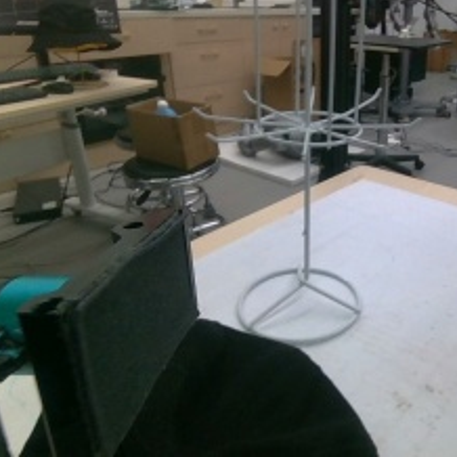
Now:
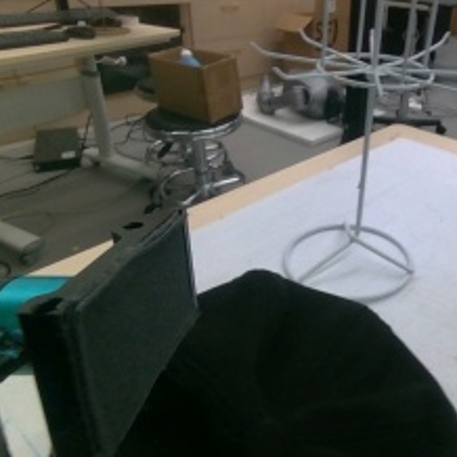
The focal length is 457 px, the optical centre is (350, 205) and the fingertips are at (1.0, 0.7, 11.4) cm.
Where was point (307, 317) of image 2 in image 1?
[237, 362]
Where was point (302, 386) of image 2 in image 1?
[223, 428]
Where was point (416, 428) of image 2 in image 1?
out of view
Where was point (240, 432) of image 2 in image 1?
out of view
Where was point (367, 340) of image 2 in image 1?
[293, 381]
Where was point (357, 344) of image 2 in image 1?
[282, 386]
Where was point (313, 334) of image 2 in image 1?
[241, 379]
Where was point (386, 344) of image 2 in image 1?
[312, 384]
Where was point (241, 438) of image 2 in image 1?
out of view
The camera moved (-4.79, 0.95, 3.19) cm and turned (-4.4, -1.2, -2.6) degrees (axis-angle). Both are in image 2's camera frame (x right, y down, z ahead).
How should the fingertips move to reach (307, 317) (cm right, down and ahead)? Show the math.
Same point in image 1: (237, 362)
Lens distortion: small
Without the rotation = (237, 362) rotated by (4.4, 1.2, 2.6) degrees = (243, 318)
Parallax in x = 243 - 307 = -64 px
Pixels from centre = 243 - 350 = -107 px
Depth = (focal length × move right - pixels from centre × move ahead) / parallax = (457 × (-4.79) - (-107) × 3.19) / (-64) = (-2189.03 - (-341.33)) / (-64) = -1847.7 / (-64) = 28.9 cm
Right of the camera = (x - centre x) × depth / focal length = (307 - 350) × 28.9 / 457 = -2.7 cm
Down from the camera = (y - centre y) × depth / focal length = (317 - 205) × 28.9 / 457 = 7.1 cm
Offset = (right, down, depth) - fingertips = (-2.7, 7.1, 28.9) - (1.0, 0.7, 11.4) = (-3.7, 6.4, 17.5) cm
Would closing now pinch that exact spot? no
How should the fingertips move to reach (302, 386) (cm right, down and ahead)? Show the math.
Same point in image 1: (223, 428)
Lens distortion: small
Without the rotation = (223, 428) rotated by (4.4, 1.2, 2.6) degrees = (228, 379)
Parallax in x = 228 - 302 = -74 px
Pixels from centre = 228 - 350 = -122 px
Depth = (focal length × move right - pixels from centre × move ahead) / parallax = (457 × (-4.79) - (-122) × 3.19) / (-74) = (-2189.03 - (-389.18)) / (-74) = -1799.85 / (-74) = 24.3 cm
Right of the camera = (x - centre x) × depth / focal length = (302 - 350) × 24.3 / 457 = -2.6 cm
Down from the camera = (y - centre y) × depth / focal length = (386 - 205) × 24.3 / 457 = 9.6 cm
Offset = (right, down, depth) - fingertips = (-2.6, 9.6, 24.3) - (1.0, 0.7, 11.4) = (-3.6, 8.9, 12.9) cm
Would closing now pinch that exact spot? no
